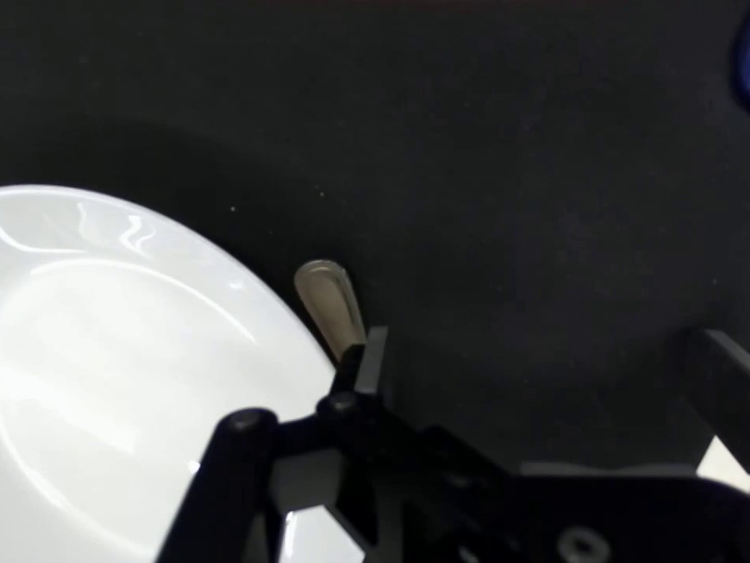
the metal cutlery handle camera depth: 17 centimetres.
